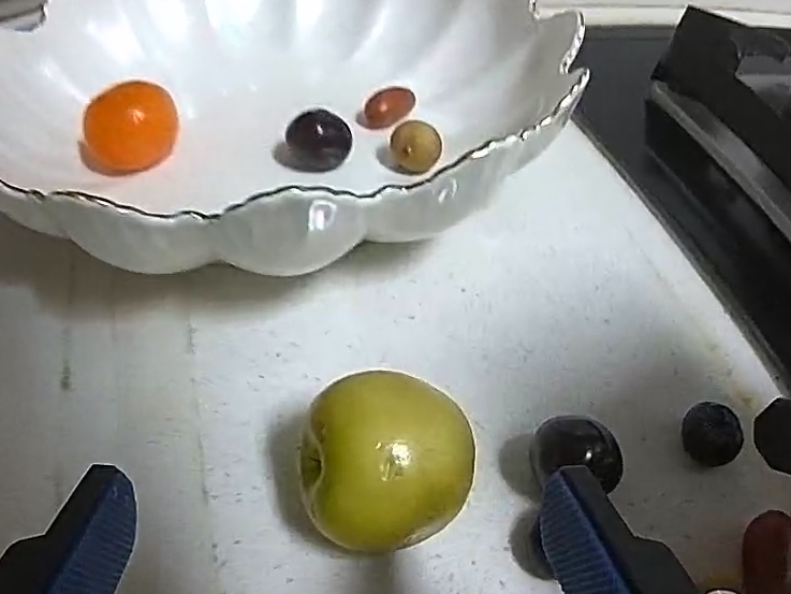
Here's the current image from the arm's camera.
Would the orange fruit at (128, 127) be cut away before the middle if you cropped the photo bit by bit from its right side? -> no
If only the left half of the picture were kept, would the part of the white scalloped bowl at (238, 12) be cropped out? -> no
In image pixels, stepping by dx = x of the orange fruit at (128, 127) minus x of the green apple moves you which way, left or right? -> left
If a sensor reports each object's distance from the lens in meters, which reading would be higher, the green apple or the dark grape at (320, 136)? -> the dark grape
